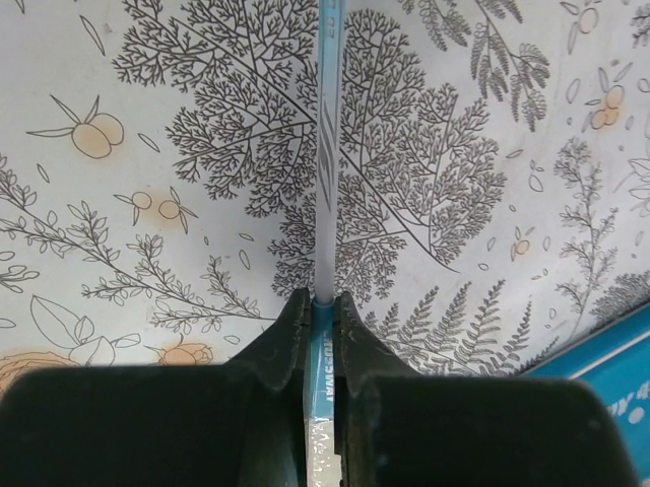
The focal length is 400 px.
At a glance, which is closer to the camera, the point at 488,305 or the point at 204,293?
the point at 204,293

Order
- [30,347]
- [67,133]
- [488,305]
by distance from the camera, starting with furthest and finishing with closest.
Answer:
[488,305]
[30,347]
[67,133]

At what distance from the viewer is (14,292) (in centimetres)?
13.3

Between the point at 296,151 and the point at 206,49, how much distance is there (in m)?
0.041

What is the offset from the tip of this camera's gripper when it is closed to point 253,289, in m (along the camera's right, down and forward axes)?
(-0.027, -0.002, 0.009)

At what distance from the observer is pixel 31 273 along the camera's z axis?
132 millimetres

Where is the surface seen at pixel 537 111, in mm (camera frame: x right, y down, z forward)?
(84, -54, 156)

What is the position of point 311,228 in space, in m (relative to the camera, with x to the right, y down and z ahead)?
(-0.006, -0.007, 0.153)

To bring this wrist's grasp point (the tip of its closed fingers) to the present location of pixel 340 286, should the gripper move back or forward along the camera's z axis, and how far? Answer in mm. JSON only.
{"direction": "forward", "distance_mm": 21}

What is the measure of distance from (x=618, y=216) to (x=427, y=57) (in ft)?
0.454

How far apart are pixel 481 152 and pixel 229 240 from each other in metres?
0.105

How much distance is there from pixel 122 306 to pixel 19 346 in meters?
0.039

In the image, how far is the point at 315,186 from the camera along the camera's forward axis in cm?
14.5

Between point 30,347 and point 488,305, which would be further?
point 488,305

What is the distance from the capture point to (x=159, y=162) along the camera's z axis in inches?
4.97

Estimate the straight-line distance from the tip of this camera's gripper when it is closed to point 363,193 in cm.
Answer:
4.3

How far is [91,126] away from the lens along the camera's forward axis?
0.382 ft

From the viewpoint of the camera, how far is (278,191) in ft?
0.465

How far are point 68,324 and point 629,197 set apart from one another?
254 millimetres

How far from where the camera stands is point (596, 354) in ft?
0.747

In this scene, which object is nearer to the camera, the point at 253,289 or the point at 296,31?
the point at 296,31

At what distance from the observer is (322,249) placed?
0.445ft

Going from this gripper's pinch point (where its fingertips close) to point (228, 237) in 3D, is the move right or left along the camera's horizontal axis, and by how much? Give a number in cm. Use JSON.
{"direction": "left", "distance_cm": 3.4}

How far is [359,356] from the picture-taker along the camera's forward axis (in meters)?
0.086

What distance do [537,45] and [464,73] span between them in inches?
1.19

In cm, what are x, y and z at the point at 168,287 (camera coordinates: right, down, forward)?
(-5.9, 1.5, 14.8)

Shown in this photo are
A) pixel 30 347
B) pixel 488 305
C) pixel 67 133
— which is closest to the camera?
pixel 67 133
